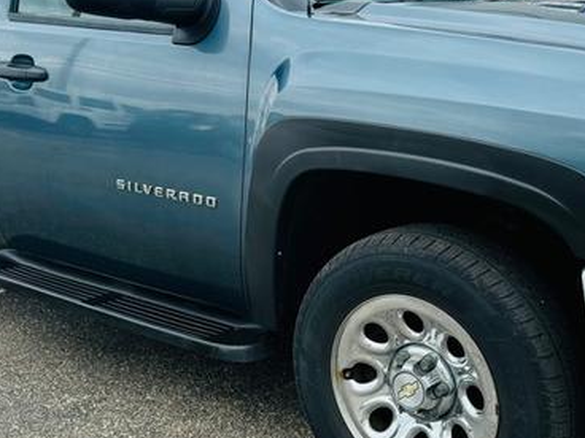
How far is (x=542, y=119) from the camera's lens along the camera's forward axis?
214 cm

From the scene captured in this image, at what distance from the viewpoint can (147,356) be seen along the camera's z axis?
12.6 ft

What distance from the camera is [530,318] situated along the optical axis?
2.24 meters

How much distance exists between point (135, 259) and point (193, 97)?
65cm

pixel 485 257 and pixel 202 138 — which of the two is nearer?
pixel 485 257

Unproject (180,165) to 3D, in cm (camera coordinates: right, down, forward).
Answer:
(-34, -16, 288)

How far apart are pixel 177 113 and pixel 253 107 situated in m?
0.29

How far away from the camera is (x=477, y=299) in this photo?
228 cm

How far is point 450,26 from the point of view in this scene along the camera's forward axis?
249cm

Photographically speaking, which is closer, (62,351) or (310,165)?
(310,165)

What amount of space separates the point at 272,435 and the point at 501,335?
44.8 inches

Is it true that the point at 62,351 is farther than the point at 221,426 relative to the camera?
Yes

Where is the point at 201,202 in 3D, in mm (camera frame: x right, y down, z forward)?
(-272, -51, 2866)

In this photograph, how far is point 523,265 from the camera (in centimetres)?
235

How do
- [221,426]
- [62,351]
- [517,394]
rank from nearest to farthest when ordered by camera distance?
1. [517,394]
2. [221,426]
3. [62,351]

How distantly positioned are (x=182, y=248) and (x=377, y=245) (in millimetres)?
749

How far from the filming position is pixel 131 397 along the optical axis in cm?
345

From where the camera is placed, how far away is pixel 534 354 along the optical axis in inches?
87.4

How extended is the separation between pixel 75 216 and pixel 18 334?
3.51ft

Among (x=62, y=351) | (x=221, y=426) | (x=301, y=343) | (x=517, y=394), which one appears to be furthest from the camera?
(x=62, y=351)

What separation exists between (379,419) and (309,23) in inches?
44.6

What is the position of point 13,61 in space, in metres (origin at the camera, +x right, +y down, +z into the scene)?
(-0.97, -0.55, 3.35)

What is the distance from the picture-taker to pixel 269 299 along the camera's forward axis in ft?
9.26
